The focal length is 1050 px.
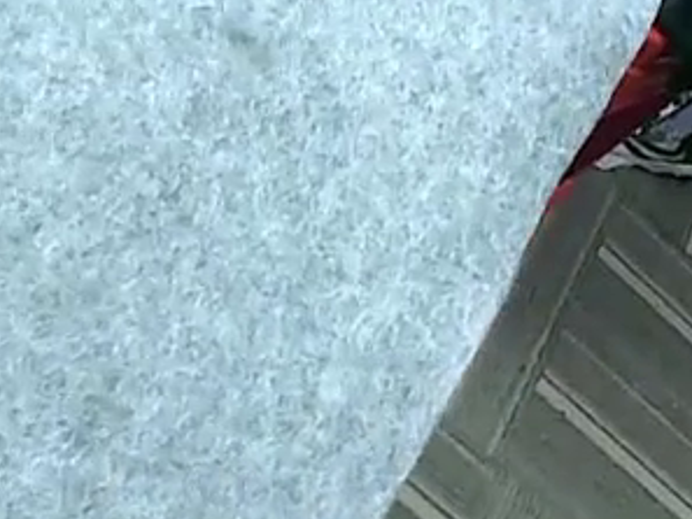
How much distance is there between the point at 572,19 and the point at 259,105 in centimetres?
12.5

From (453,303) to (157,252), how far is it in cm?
8.3

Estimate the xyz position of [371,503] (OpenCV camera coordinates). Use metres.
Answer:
(0.006, 0.057, 0.242)

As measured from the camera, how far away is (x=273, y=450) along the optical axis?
0.233 meters

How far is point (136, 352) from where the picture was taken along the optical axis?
22.2cm

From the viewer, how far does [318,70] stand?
0.278m

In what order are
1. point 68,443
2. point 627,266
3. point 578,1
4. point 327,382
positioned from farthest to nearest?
point 627,266
point 578,1
point 327,382
point 68,443

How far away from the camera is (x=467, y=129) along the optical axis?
11.86 inches

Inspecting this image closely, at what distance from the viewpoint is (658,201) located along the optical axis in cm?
141.0

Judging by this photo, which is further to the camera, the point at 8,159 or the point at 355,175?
the point at 355,175

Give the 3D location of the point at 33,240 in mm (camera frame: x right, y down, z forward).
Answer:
(-66, -4, 217)

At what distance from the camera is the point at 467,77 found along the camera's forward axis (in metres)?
0.308

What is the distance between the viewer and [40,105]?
22.9cm

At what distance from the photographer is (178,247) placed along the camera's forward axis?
0.237 m

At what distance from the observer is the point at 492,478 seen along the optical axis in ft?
3.668

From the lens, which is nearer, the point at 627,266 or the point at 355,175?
the point at 355,175

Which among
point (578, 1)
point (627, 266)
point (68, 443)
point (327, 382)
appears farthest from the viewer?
point (627, 266)

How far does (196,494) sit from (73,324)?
0.045 metres

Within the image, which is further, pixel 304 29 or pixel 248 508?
pixel 304 29

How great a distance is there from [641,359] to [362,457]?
3.649 feet

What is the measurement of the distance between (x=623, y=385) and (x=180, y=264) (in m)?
1.104

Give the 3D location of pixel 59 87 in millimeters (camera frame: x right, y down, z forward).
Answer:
(-64, -38, 234)

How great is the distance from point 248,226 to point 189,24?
0.053 m
